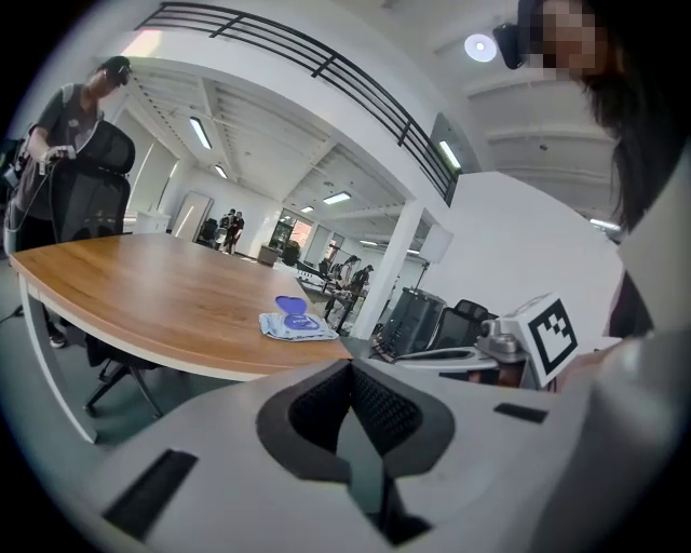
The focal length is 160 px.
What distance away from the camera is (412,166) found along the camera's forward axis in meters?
2.06

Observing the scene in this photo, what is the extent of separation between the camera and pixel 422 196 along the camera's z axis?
2324 mm

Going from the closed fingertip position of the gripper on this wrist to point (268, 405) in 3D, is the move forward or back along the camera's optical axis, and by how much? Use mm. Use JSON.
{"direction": "back", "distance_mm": 59}

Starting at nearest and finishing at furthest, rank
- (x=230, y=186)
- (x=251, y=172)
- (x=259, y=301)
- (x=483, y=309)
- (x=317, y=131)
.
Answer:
1. (x=259, y=301)
2. (x=483, y=309)
3. (x=317, y=131)
4. (x=251, y=172)
5. (x=230, y=186)

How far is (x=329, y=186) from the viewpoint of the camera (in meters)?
3.44

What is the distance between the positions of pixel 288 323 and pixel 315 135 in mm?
2686

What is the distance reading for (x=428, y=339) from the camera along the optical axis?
196.4 centimetres

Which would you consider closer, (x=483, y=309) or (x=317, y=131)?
(x=483, y=309)

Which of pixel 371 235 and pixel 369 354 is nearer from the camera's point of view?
pixel 369 354

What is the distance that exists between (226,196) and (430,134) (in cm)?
577.3

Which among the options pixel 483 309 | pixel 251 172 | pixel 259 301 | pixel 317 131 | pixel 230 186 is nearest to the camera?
pixel 259 301

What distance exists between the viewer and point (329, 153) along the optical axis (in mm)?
2304

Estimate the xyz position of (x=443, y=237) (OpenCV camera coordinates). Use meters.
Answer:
(1.055, -0.449, 1.644)

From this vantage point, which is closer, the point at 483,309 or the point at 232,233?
the point at 483,309

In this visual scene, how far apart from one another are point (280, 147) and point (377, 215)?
8.419 feet

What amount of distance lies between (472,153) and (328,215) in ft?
13.36

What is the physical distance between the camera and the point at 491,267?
1941 mm

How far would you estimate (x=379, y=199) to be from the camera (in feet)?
10.88

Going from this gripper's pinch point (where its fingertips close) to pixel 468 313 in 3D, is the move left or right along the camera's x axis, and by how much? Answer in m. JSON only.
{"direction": "right", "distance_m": 1.132}

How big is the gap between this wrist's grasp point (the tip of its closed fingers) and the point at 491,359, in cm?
12.9

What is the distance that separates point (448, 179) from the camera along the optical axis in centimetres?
279.1

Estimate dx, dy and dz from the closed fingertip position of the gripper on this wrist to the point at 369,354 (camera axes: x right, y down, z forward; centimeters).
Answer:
(28.0, 99.8, 196.4)

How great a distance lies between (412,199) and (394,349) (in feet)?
7.38

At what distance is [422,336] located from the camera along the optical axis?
1.94m

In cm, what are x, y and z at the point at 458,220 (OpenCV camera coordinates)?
(199.8, -102.8, 255.8)

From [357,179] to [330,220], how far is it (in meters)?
2.25

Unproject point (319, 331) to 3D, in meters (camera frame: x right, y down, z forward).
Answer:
(-0.087, 0.160, 0.466)
